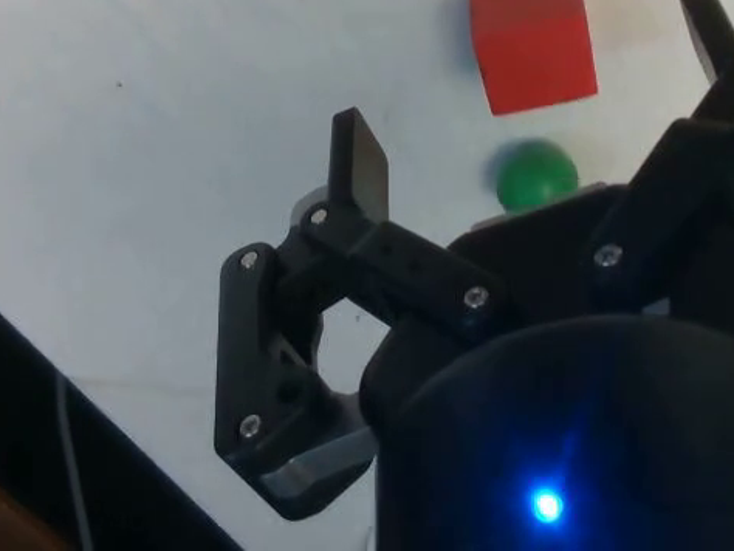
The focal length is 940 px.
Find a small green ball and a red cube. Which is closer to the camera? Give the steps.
Small green ball: pixel (538, 175), depth ≈ 48.7 cm
Red cube: pixel (535, 34), depth ≈ 40.2 cm
Comparison: 40.2 < 48.7
Closer to the camera: red cube
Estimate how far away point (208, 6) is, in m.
0.454
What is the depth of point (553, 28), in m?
0.400
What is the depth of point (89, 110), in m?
0.501
